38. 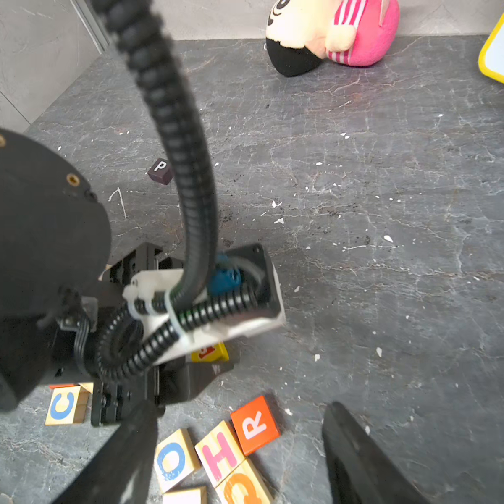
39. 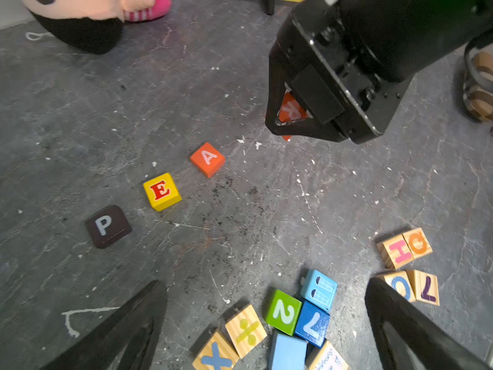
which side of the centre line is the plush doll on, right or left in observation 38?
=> right
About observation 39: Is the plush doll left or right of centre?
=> left
